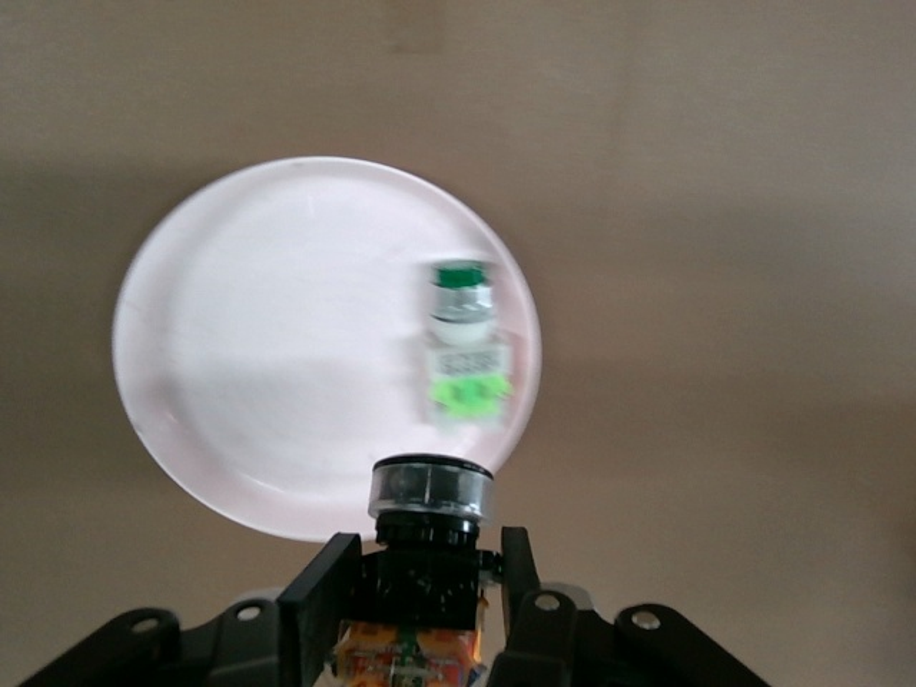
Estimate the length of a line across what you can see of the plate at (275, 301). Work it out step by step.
Real span ≈ 18.7 cm
Edge pixels: (139, 437), (506, 247)
Apparent span = sqrt((506 - 139)^2 + (437 - 247)^2) = 413 px
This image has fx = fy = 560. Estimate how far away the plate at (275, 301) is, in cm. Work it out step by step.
Distance = focal length * real span / apparent span = 560 * 18.7 / 413 = 25.4 cm
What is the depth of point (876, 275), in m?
0.30
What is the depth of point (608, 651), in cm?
10.6
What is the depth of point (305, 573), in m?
0.13
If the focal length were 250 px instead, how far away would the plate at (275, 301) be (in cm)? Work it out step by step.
Distance = focal length * real span / apparent span = 250 * 18.7 / 413 = 11.3 cm
